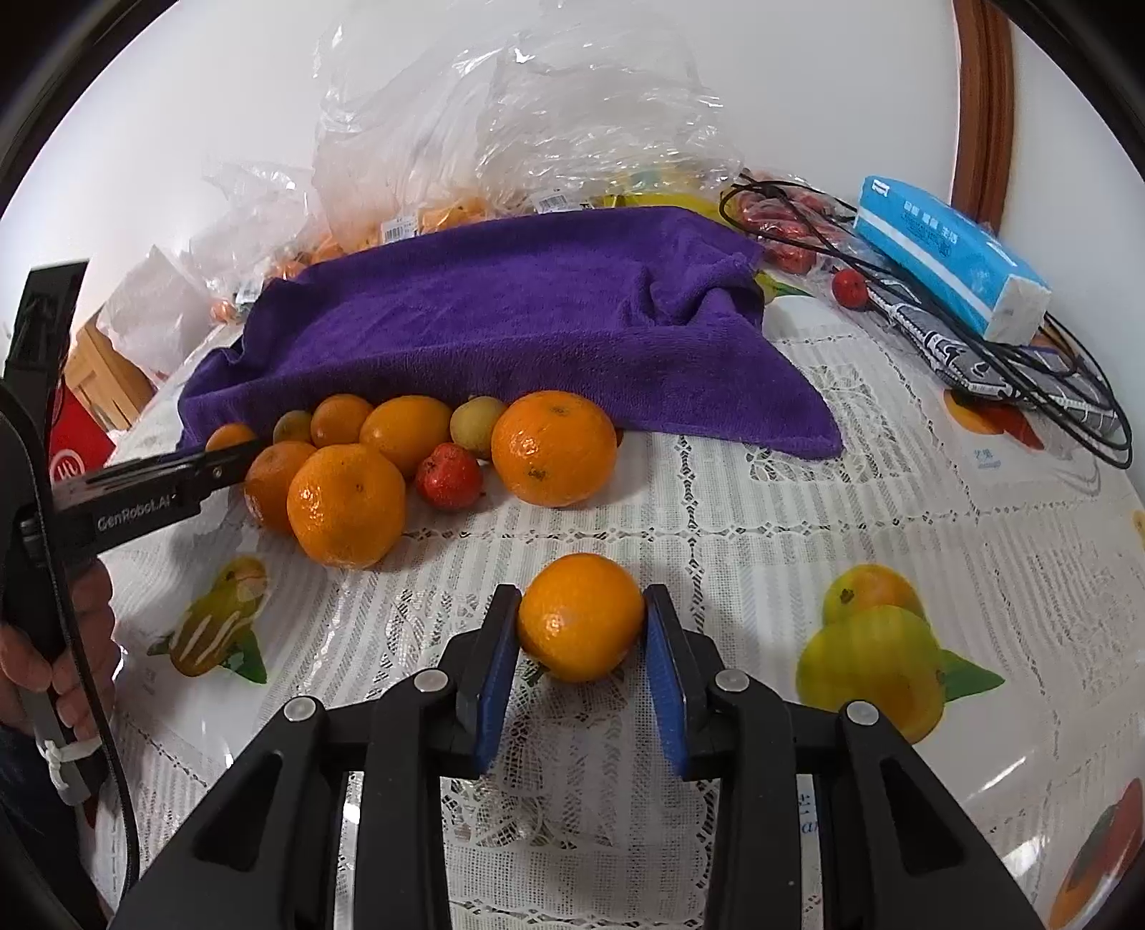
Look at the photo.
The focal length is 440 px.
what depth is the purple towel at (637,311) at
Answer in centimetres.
21.8 centimetres

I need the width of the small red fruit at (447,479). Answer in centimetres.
2.3 centimetres

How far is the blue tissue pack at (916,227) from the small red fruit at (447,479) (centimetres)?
33.8 centimetres

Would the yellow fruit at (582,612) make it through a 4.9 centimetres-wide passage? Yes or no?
Yes

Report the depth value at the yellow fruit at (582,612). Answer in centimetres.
9.8 centimetres

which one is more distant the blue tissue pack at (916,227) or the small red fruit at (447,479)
The blue tissue pack

